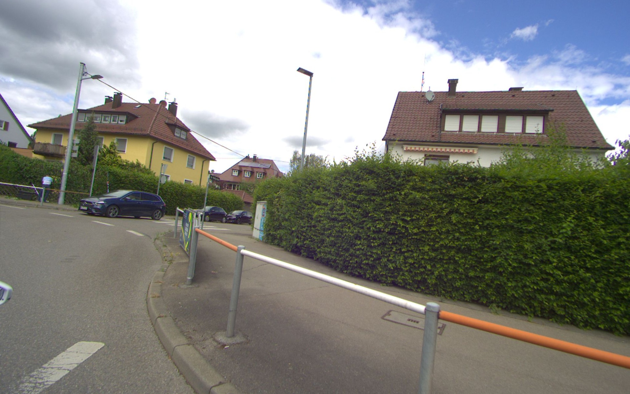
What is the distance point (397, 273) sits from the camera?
676cm

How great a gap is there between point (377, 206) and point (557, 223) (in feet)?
10.3

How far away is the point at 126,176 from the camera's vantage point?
75.3 ft

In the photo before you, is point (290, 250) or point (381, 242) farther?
point (290, 250)

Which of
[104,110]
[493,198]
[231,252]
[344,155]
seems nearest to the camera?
[493,198]

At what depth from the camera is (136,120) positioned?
3448 centimetres

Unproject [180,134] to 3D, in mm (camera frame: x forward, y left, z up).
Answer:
(36825, 15445, 7835)

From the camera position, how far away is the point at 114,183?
21946mm

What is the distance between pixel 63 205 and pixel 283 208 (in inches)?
683

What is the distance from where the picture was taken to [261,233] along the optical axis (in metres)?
13.6

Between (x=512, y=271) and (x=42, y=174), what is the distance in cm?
2431

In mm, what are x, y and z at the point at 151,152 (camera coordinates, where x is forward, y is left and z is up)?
(32079, 16392, 5048)

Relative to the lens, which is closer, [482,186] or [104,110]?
[482,186]

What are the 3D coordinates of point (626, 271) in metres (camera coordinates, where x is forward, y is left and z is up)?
(5.05, -4.83, -0.98)

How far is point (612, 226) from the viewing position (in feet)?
17.0

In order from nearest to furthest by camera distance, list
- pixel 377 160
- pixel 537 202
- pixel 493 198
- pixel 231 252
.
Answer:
pixel 537 202
pixel 493 198
pixel 377 160
pixel 231 252

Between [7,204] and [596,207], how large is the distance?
74.2 ft

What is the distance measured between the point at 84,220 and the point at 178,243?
734 centimetres

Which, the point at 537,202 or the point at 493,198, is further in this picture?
the point at 493,198

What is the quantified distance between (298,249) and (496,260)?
18.4ft

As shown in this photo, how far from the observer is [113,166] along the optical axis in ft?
85.8

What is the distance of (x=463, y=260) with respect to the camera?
6132 millimetres

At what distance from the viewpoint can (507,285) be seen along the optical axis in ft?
19.1
